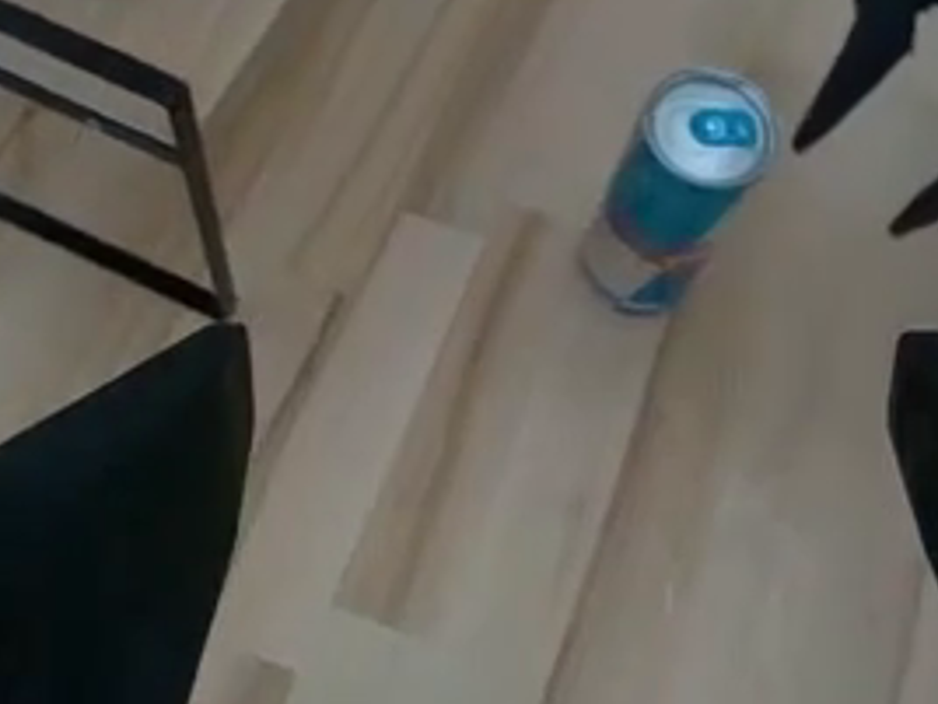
* **the canned beverage located at column 694, row 155 physical width:** 4 centimeters
* **distance camera to the canned beverage located at column 694, row 155:** 42 centimeters
